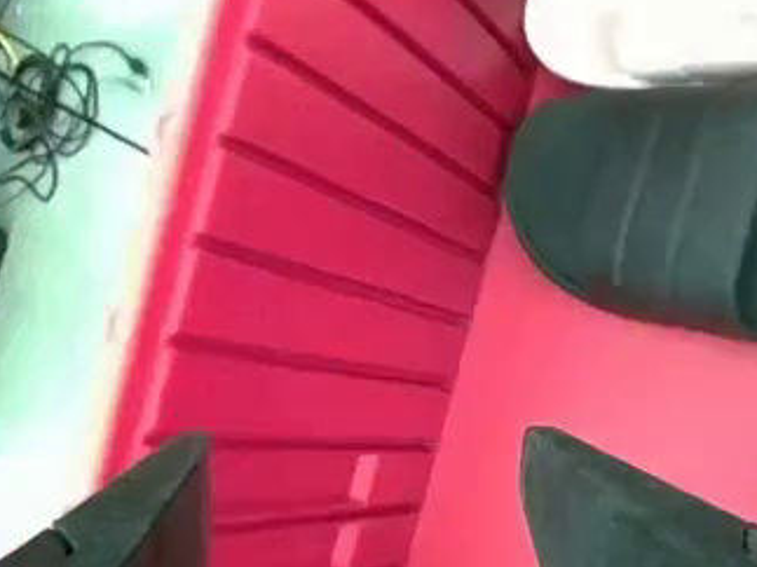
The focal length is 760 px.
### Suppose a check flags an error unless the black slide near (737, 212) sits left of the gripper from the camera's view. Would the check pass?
No

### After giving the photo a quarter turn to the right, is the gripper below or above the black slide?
Above

